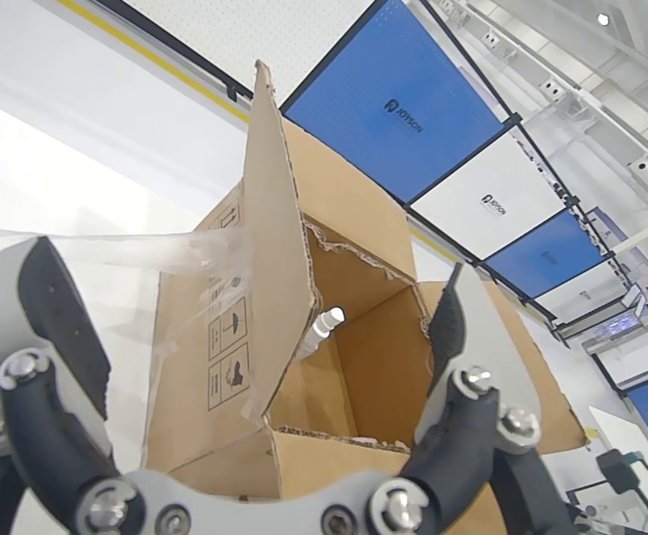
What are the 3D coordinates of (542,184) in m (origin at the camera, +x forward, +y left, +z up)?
(3.510, -1.784, 0.689)

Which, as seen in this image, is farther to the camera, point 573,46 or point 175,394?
point 573,46

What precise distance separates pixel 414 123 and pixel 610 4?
5131mm

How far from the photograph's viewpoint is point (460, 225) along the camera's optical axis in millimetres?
3752

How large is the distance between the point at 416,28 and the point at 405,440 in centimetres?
247.0

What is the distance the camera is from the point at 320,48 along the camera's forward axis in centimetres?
228.6

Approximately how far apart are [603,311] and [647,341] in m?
0.939

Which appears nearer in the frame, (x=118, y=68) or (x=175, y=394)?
(x=175, y=394)

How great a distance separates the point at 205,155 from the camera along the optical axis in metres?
1.828

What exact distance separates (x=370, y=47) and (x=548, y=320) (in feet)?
13.817

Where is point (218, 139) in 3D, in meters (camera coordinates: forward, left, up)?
(1.998, 0.543, 0.673)

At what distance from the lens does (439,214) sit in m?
3.595

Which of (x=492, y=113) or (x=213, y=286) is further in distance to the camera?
(x=492, y=113)

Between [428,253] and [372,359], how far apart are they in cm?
301.1

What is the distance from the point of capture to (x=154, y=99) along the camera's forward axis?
176.9 cm

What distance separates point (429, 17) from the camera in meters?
2.298

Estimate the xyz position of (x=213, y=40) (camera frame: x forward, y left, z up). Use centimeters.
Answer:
(209.1, 60.7, 128.5)

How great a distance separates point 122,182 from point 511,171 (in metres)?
3.411

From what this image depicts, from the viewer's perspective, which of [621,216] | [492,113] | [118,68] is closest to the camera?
[118,68]

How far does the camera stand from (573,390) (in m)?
4.263

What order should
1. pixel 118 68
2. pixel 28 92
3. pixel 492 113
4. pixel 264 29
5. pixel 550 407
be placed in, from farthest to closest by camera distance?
pixel 492 113 > pixel 264 29 > pixel 118 68 > pixel 28 92 > pixel 550 407

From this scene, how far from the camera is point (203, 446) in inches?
10.37

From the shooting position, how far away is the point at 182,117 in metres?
1.862
